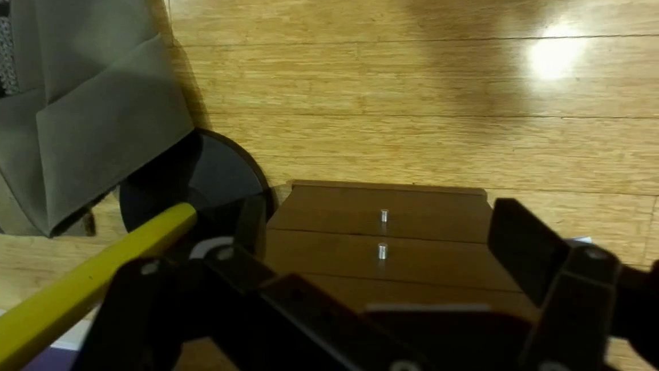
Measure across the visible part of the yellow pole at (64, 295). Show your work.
Real span ≈ 6.0 cm
Edges: (56, 281), (80, 319)
Span in the image = √((80 - 56)² + (319 - 281)²) = 45 px
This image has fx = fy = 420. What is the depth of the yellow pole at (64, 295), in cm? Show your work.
Depth = focal length · real span / span in the image = 420 · 6.0 / 45 = 56.0 cm
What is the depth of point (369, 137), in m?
0.821
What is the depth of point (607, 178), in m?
0.751
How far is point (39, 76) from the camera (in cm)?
82.5
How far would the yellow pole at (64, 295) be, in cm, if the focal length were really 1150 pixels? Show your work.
Depth = focal length · real span / span in the image = 1150 · 6.0 / 45 = 153.3 cm
